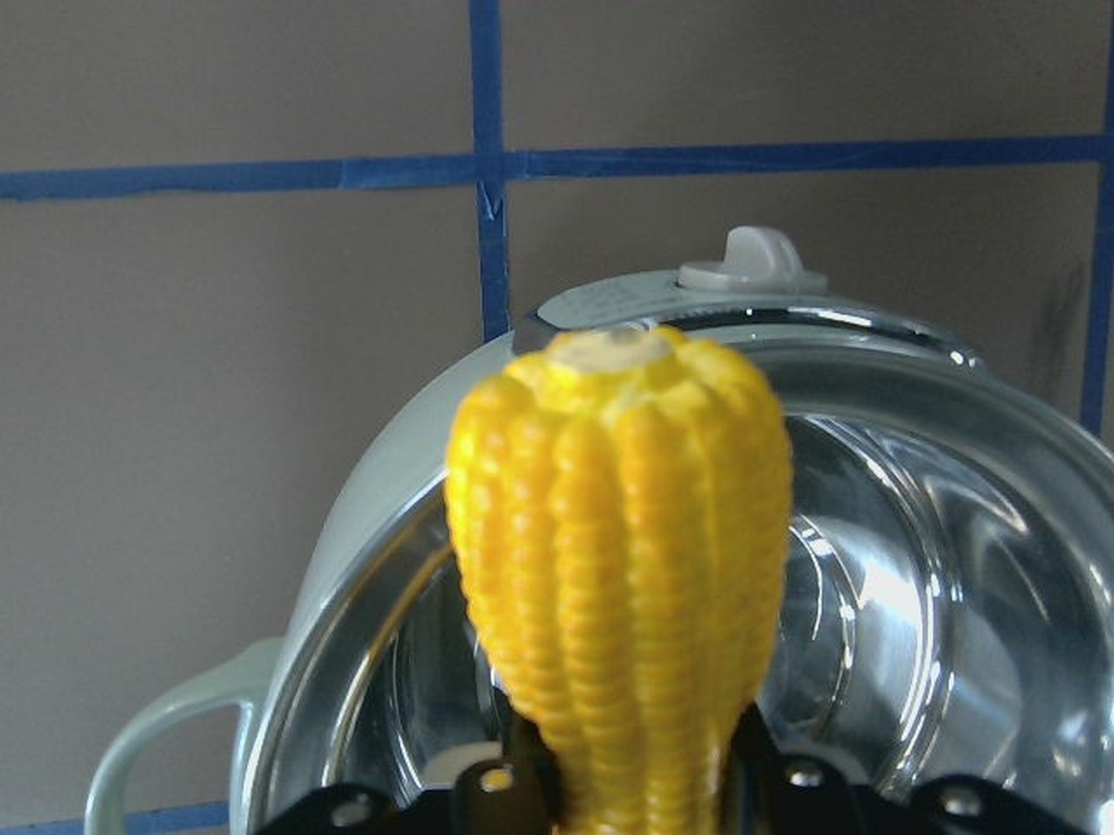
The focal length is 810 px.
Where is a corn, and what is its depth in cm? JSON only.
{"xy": [617, 482], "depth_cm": 10.9}
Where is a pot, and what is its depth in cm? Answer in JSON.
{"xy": [946, 647], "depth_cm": 26.4}
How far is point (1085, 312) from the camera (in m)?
0.322
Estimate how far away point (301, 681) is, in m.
0.169
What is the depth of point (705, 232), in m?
0.296
